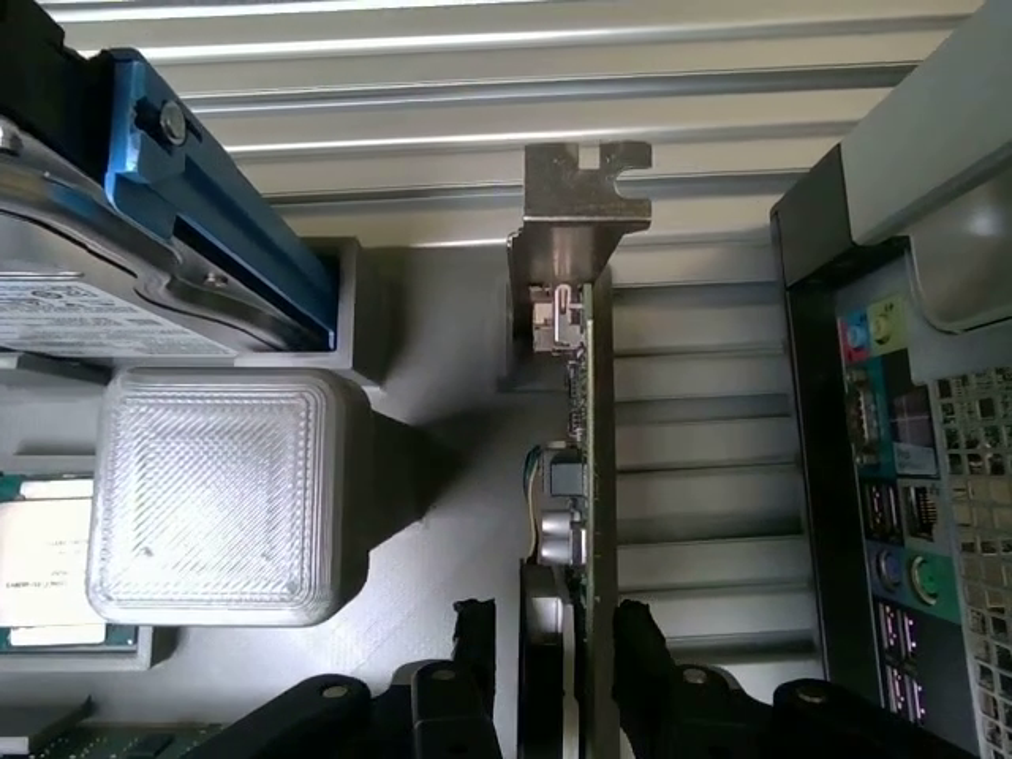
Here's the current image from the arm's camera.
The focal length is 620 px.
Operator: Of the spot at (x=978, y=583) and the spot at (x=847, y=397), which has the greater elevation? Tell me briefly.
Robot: Of the spot at (x=978, y=583) and the spot at (x=847, y=397), the spot at (x=978, y=583) is higher.
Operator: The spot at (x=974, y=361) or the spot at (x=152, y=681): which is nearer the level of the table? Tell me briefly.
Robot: Of the spot at (x=974, y=361) and the spot at (x=152, y=681), the spot at (x=152, y=681) is lower.
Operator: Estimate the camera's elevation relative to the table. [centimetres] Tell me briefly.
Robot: The lens's height over the table is 21.0 cm.
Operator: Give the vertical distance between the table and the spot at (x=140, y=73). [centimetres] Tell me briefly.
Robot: The spot at (x=140, y=73) is 13.3 cm above the table.
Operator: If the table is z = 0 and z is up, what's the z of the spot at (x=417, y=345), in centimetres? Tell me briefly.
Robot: Measured up from the table, the spot at (x=417, y=345) is at 0.0 cm.
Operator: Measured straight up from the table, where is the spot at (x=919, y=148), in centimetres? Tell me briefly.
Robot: The spot at (x=919, y=148) is 8.2 cm above the table.
